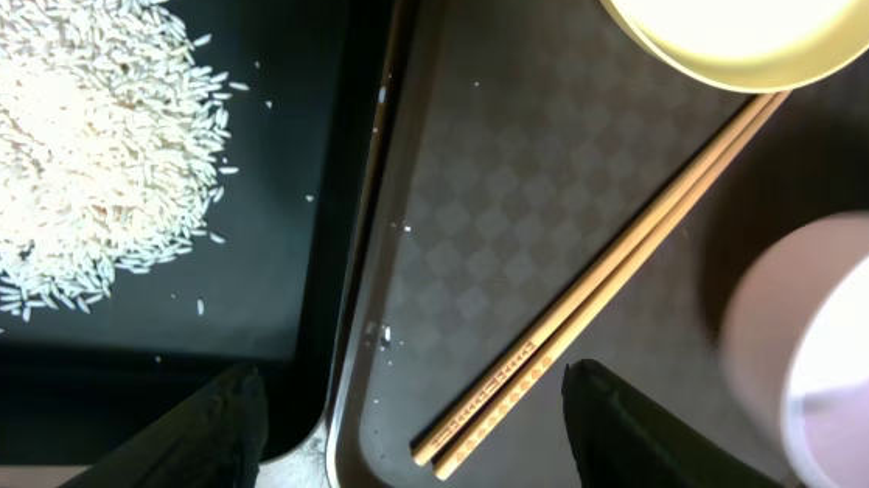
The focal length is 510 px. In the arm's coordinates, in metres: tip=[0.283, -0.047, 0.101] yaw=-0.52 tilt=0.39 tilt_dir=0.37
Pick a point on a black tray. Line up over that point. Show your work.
Black tray: pixel (36, 397)
Spot straight below the gripper: (346, 265)
Gap right in the image ≈ -0.105 m
Gap up in the image ≈ -0.044 m
Image right, in the arm's axes = (cos(yaw), sin(yaw)) = (cos(-0.52), sin(-0.52)) = (0.868, -0.497)
Image up, in the arm's axes = (-sin(yaw), cos(yaw)) = (0.497, 0.868)
Move = gap right × image right + gap up × image up = -0.105 × (0.868, -0.497) + (-0.044) × (0.497, 0.868) = (-0.113, 0.014) m
Target = tip + move = (0.283, -0.047) + (-0.113, 0.014) = (0.170, -0.033) m
Distance to move = √((-0.113)² + 0.014²) = 0.114 m
Lined up to begin with (within 0.02 m)? 0.114 ≥ 0.02, so no
